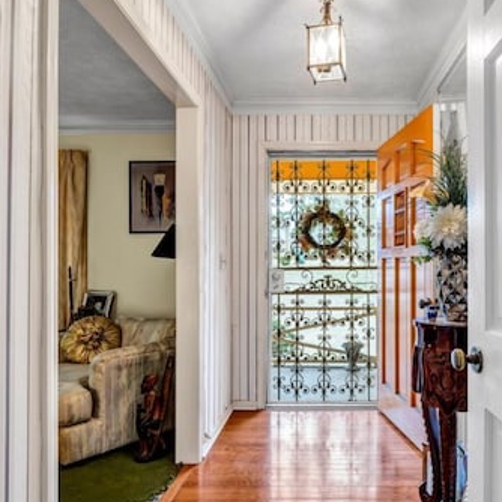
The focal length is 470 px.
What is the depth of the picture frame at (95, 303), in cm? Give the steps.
Opposite edges: (81, 305), (114, 304)
Real span: about 30.3 cm
Span in pixels = sqrt((114 - 81)^2 + (305 - 304)^2) = 33 px
Distance from the camera = focal length * real span / span in pixels = 470 * 30.3 / 33 = 431.5 cm
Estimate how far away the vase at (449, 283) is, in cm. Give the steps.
Opposite edges: (452, 253), (451, 321)
Real span: about 28.7 cm
Span in pixels = sqrt((452 - 451)^2 + (321 - 253)^2) = 68 px
Distance from the camera = focal length * real span / span in pixels = 470 * 28.7 / 68 = 198.4 cm
